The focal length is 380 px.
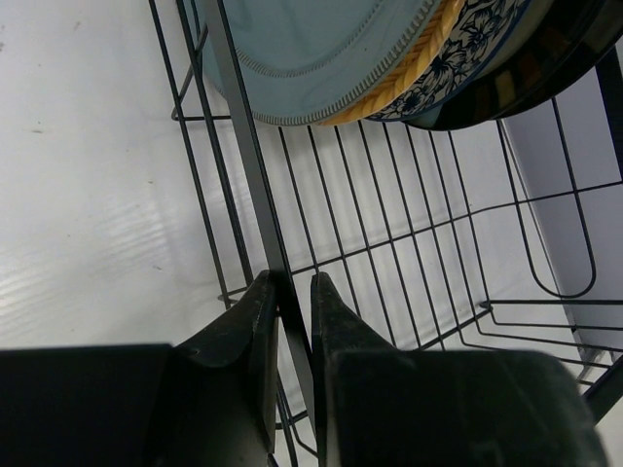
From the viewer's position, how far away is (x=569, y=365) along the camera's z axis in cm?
48.3

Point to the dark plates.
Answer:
[550,53]

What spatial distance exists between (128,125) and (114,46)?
0.052m

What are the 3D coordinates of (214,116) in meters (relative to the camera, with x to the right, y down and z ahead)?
(-0.071, -0.087, 0.269)

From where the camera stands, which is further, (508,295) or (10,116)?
(508,295)

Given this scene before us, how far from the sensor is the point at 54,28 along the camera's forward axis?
0.226m

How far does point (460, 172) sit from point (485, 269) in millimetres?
111

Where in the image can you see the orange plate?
[414,70]

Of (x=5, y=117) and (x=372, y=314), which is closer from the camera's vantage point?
(x=5, y=117)

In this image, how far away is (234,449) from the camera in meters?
0.069

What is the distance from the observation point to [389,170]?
1.168ft

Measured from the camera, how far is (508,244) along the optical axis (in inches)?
17.52

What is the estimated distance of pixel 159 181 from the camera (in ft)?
0.815

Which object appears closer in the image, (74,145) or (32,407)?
(32,407)

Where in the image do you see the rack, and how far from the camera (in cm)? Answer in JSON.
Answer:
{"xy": [255, 171], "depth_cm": 13.1}

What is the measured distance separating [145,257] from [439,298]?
0.885ft

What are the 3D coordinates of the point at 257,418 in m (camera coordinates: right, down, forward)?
(-0.012, 0.038, 0.080)

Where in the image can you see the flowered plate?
[462, 49]

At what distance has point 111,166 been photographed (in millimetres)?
234

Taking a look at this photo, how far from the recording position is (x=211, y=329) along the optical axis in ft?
0.298

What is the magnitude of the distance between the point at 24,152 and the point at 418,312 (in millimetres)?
320
